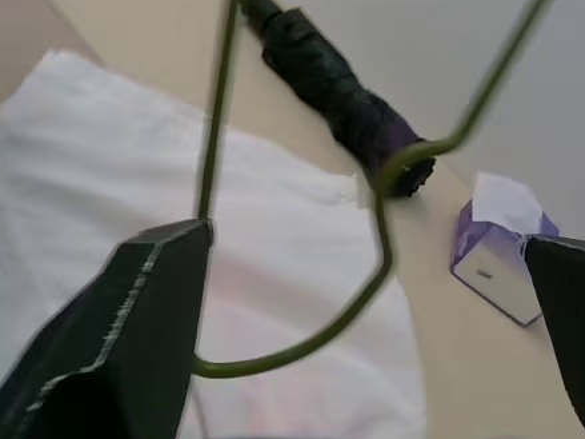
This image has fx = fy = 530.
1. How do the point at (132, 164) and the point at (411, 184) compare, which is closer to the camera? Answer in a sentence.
The point at (132, 164) is closer.
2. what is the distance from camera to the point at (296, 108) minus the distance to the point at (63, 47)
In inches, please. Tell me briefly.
5.7 in behind.
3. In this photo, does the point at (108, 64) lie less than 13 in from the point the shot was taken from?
No
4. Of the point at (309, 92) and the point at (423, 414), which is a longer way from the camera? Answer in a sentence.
The point at (309, 92) is the more distant one.
